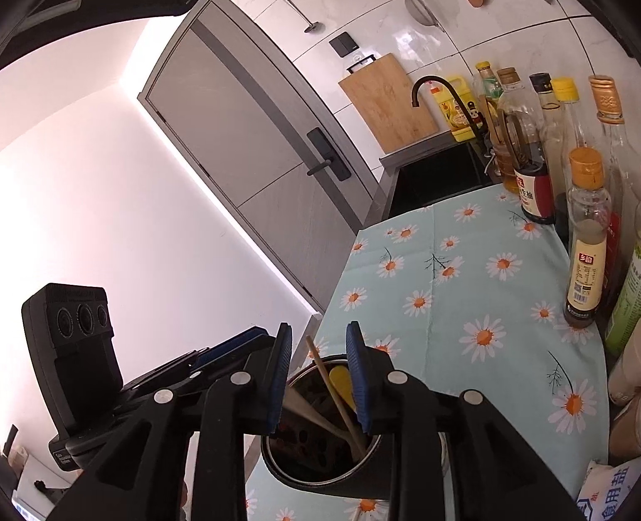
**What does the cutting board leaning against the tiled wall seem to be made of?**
Wood

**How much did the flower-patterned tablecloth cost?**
I can't tell the tablecloth's price from the photo.

**Depth-wise, which is further back, pixel 400,255 or the spot at 340,379?**
pixel 400,255

**At what distance from the camera does pixel 357,201 appear?**
124.0 cm

**Which is the more faraway one, pixel 263,233 or pixel 462,342?**
pixel 263,233

**From where this photo was taken, how far away is pixel 178,306?**
126.1 cm

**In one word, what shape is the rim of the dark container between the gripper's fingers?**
Round

